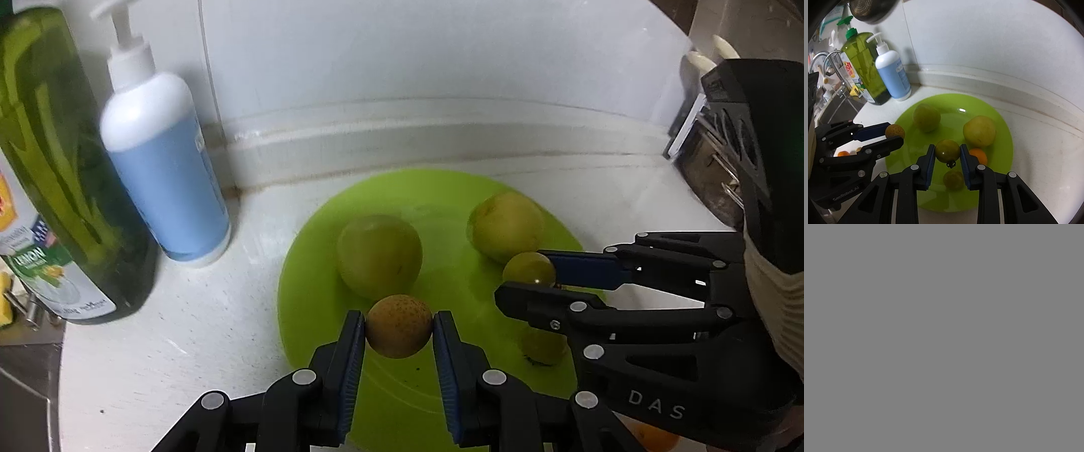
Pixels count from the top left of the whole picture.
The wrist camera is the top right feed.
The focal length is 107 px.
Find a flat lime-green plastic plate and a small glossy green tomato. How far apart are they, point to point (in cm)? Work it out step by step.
Flat lime-green plastic plate: at (1002, 160), depth: about 13.7 cm
Small glossy green tomato: at (947, 150), depth: about 10.8 cm
Difference in the image plane: about 8.9 cm
Depth difference = 13.7 - 10.8 = 2.9 cm
Total distance = sqrt(difference in the image plane^2 + depth difference^2) = sqrt(8.9^2 + 2.9^2) = 9.4 cm
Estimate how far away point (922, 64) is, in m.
0.257
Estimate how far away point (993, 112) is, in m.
0.189
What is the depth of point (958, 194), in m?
0.120
